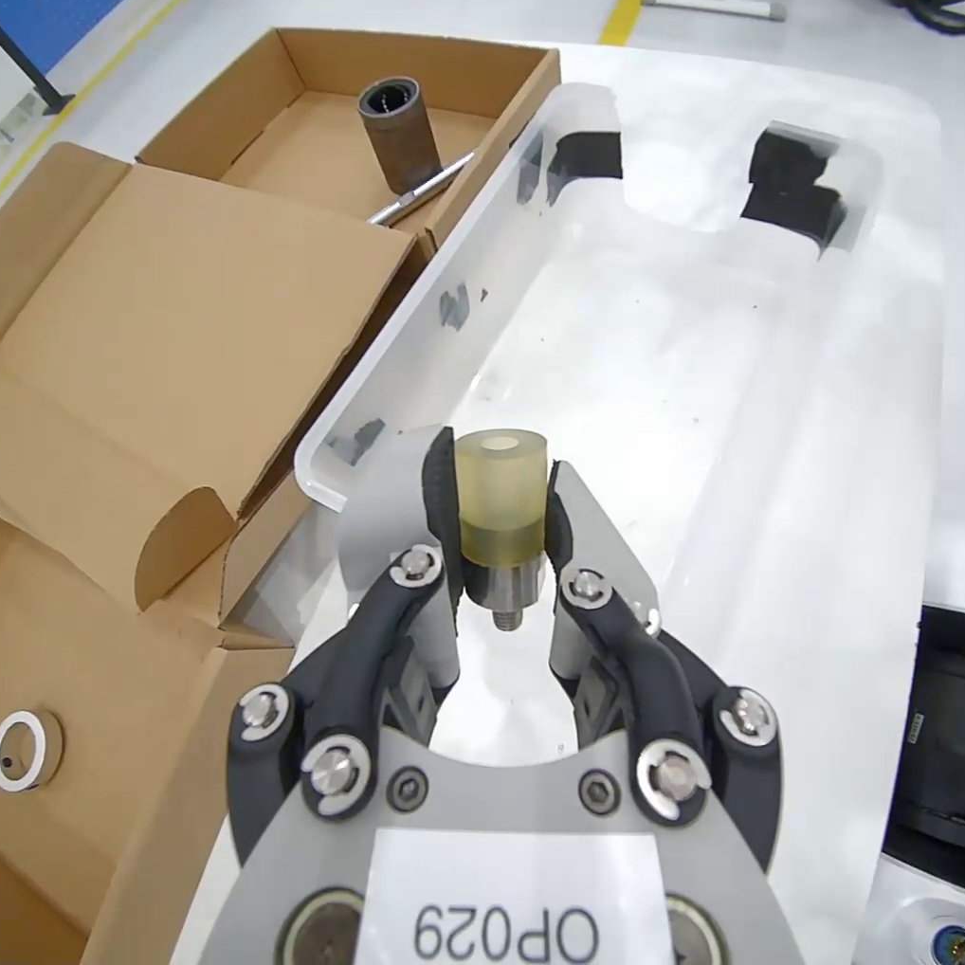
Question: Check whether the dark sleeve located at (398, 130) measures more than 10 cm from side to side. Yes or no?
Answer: No.

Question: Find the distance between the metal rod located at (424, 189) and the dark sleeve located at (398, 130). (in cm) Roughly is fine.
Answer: About 5 cm.

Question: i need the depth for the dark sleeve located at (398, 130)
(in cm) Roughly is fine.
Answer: About 35 cm.

